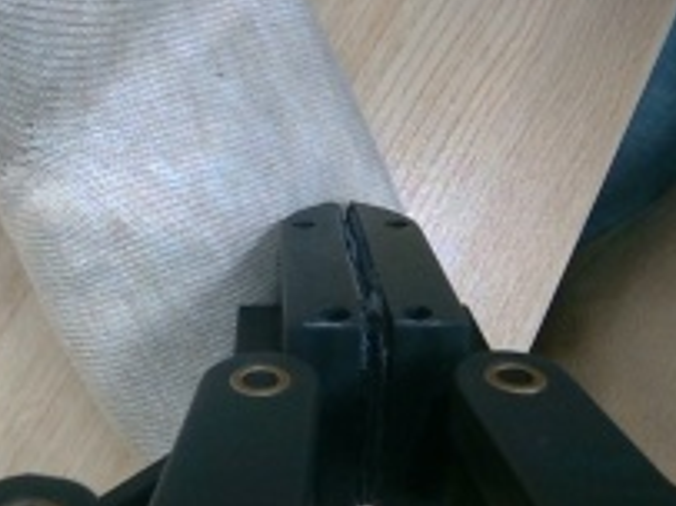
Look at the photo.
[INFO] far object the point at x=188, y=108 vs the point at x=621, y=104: The point at x=621, y=104
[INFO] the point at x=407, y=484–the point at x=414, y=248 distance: 0.028 metres
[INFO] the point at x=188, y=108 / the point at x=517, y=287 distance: 0.076 metres
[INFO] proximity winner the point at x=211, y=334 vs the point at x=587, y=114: The point at x=211, y=334
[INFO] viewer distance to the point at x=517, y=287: 0.141 metres
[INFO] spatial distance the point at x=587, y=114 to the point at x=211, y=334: 0.101 metres
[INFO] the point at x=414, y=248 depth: 0.088 metres
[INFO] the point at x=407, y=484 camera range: 0.075 metres
